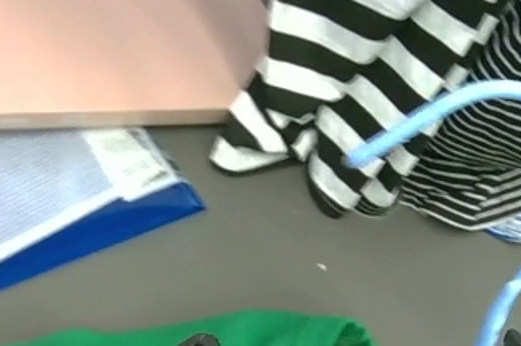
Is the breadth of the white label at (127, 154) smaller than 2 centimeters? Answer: no
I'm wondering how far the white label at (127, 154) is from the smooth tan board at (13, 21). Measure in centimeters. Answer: Just about 12.3 centimeters.
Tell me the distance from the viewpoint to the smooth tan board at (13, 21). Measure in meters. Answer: Estimated at 0.442 meters.
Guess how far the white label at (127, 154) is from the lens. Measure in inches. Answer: Looks like 17.7 inches.
